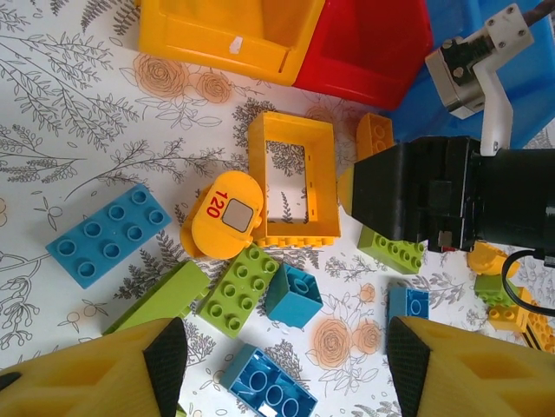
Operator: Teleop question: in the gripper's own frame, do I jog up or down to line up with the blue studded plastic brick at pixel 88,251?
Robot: down
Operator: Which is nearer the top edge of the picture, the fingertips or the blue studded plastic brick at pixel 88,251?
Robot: the blue studded plastic brick at pixel 88,251
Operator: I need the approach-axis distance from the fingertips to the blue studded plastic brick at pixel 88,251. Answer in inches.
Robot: 3.6 inches
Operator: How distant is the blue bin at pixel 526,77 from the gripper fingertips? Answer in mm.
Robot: 435 millimeters
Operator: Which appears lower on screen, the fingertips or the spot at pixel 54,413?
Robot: the spot at pixel 54,413
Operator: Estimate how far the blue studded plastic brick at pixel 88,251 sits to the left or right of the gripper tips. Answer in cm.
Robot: 11.2 centimeters left
